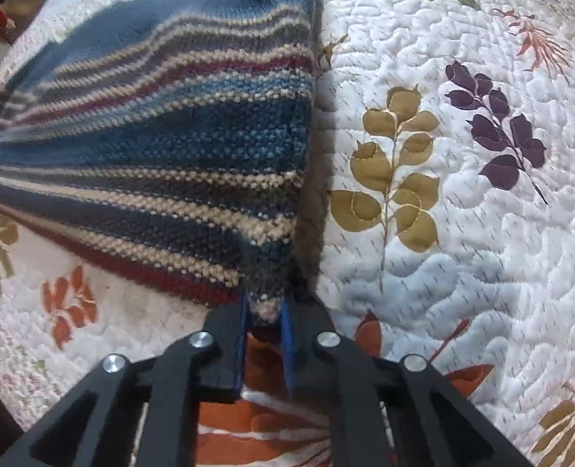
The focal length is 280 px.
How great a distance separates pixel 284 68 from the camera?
121 millimetres

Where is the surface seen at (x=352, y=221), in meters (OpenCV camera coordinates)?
(0.031, -0.005, 0.131)

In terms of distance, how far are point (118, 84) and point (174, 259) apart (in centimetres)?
13.2

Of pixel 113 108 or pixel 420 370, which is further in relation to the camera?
pixel 113 108

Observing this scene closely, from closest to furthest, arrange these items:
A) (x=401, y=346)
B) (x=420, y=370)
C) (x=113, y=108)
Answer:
(x=420, y=370) < (x=401, y=346) < (x=113, y=108)

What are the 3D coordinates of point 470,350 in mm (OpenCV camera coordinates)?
(89, 57, 106)

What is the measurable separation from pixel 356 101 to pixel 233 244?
10.5 centimetres

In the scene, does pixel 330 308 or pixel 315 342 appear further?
pixel 330 308

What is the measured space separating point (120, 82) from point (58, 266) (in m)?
0.150

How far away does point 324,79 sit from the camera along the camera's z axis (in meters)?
0.153

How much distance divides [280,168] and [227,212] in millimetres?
30

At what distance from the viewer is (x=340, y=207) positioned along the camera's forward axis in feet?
0.440

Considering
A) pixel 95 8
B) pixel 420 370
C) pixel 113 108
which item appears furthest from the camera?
pixel 95 8

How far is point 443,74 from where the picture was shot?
0.448ft

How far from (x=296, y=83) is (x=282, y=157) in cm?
4.0

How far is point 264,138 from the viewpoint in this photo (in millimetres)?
116

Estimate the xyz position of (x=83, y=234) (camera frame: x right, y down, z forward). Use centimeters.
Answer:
(-12.2, 0.2, 13.7)

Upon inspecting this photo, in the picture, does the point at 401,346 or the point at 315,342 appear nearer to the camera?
the point at 315,342

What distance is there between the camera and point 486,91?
0.421 feet

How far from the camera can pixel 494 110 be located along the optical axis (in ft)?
0.409

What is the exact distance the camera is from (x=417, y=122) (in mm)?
134

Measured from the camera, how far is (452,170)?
125 millimetres

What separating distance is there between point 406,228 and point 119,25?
27.4 cm
